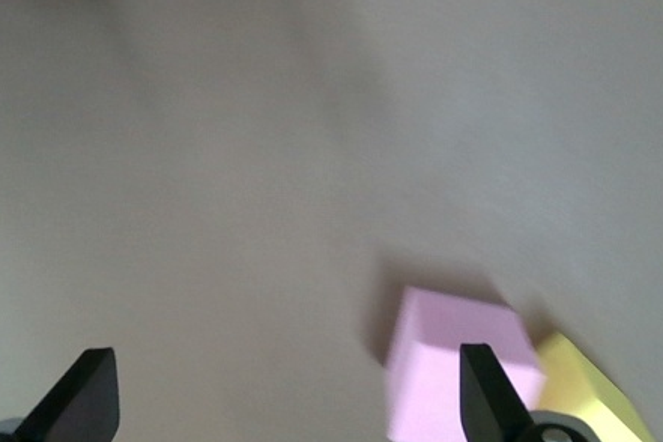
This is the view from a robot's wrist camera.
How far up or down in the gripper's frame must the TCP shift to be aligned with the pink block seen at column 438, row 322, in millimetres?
Down 53 mm
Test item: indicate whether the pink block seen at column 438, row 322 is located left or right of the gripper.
Right
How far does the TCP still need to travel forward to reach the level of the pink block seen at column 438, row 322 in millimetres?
Roughly 141 mm
